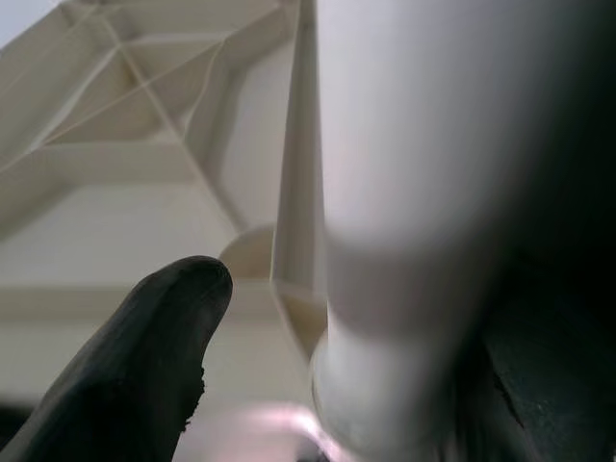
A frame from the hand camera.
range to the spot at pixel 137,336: 6.3 centimetres
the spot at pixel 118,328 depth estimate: 6.4 centimetres
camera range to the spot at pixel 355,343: 7.3 centimetres
